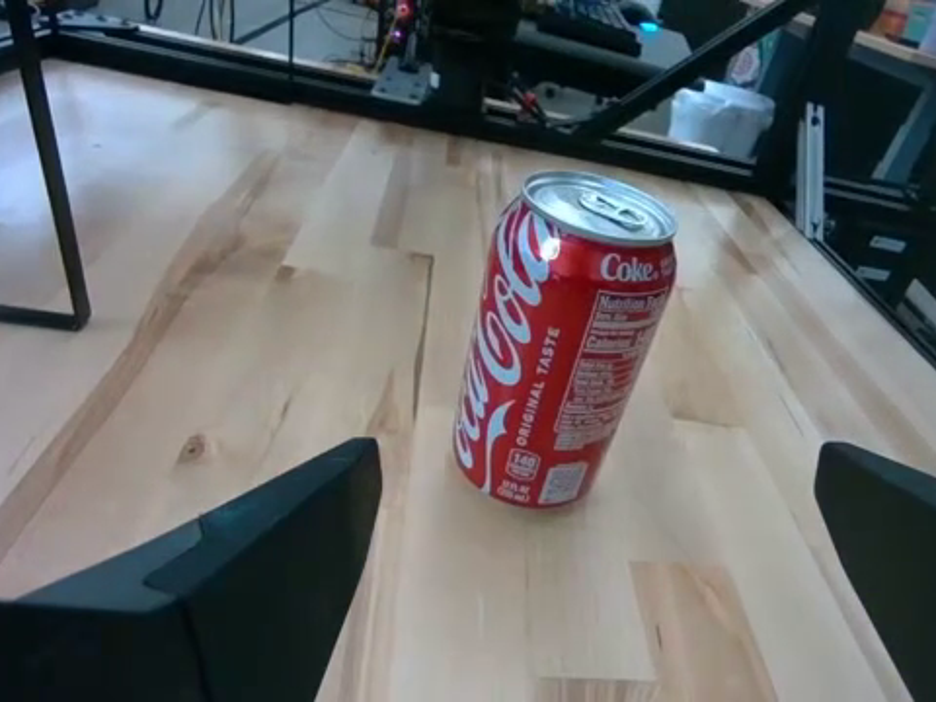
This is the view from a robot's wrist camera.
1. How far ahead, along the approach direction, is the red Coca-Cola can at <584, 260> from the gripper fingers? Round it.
Roughly 10 cm.
